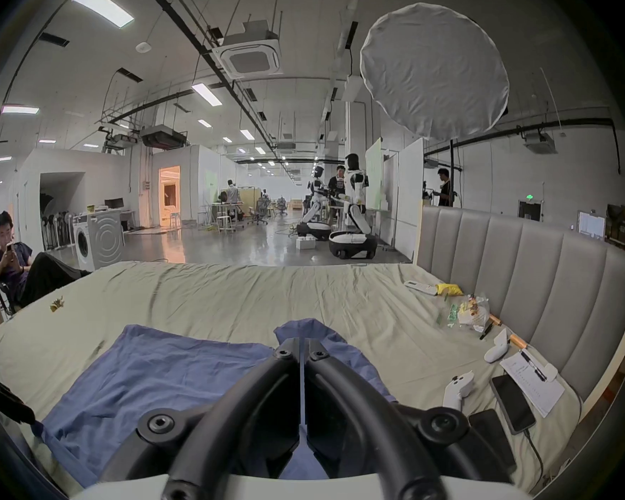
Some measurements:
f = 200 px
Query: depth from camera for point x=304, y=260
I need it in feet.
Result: 9.7 ft
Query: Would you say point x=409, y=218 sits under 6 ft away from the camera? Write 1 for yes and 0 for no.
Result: 0
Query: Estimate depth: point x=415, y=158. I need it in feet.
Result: 8.1 ft
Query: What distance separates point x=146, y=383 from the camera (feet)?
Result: 0.8 ft
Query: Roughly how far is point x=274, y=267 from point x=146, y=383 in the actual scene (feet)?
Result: 2.6 ft
